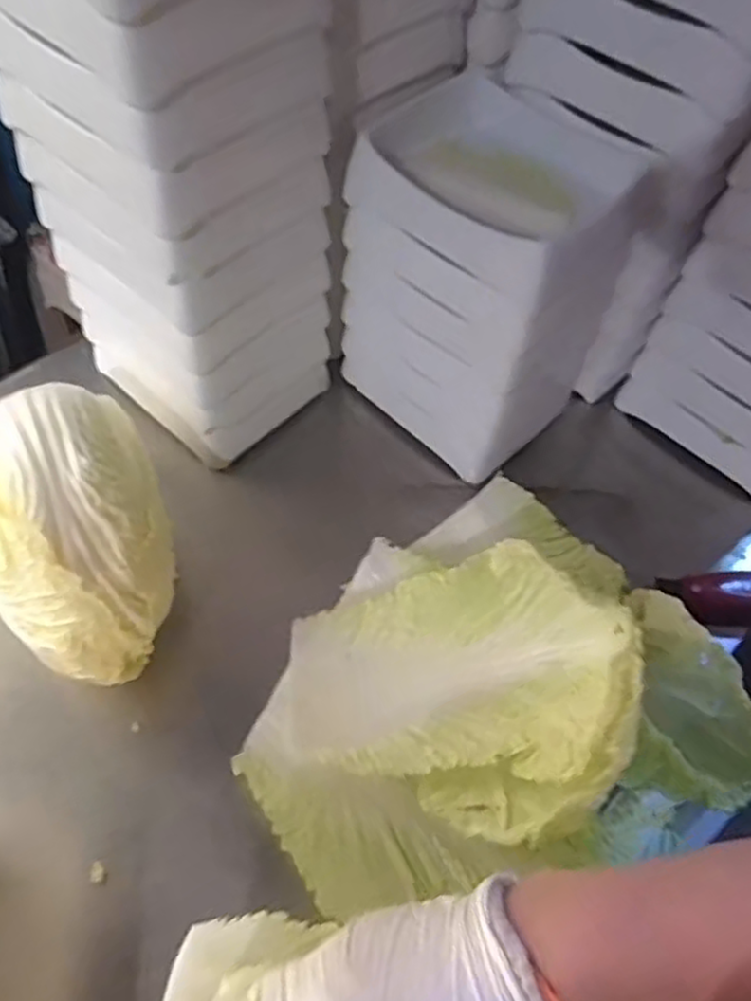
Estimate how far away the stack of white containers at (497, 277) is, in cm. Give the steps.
Opposite edges: (534, 100), (394, 422)
Physical size ≈ 25.6 cm
Apparent size = √((534 - 394)² + (422 - 100)²) = 351 px
Focal length ≈ 730 px
Depth = focal length · physical size / apparent size = 730 · 25.6 / 351 = 53.2 cm
